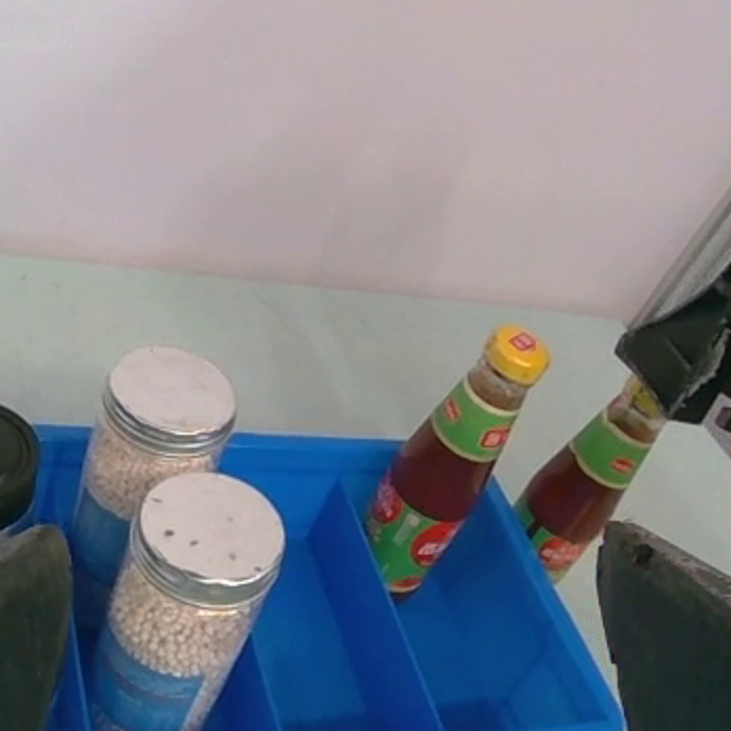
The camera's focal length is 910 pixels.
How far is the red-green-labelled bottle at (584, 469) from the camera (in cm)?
51.3
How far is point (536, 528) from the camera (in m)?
0.542
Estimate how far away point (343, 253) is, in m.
0.779
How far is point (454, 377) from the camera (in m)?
0.768
